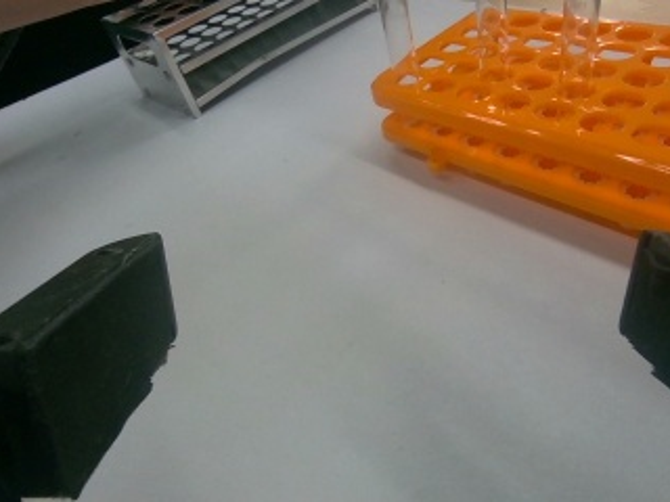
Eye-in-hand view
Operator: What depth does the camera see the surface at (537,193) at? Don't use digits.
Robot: Twenty-three centimetres.
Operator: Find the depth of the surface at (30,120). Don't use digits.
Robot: Forty-eight centimetres.
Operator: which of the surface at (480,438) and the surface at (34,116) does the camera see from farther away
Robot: The surface at (34,116).
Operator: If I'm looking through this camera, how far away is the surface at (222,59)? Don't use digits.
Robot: Forty centimetres.
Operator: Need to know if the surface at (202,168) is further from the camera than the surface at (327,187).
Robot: Yes.
